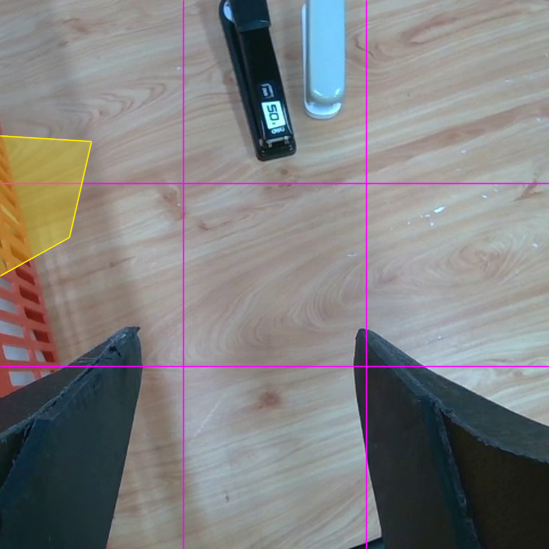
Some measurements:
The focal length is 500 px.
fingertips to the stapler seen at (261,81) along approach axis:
26.3 cm
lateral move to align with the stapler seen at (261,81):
right: 0.8 cm
